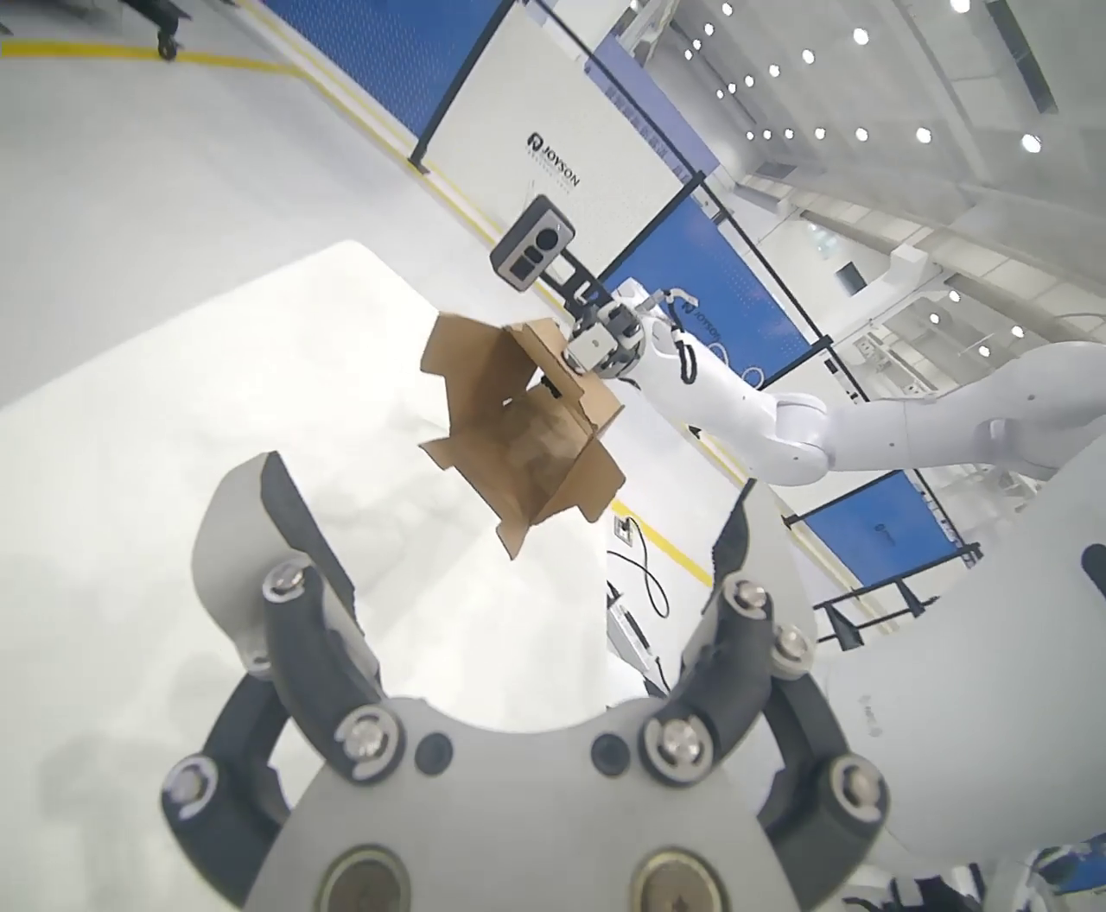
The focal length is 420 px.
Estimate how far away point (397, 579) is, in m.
0.385
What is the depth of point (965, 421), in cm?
42.7
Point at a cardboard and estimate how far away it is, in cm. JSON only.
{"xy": [520, 441], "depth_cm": 31.3}
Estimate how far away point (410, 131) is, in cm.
261.1
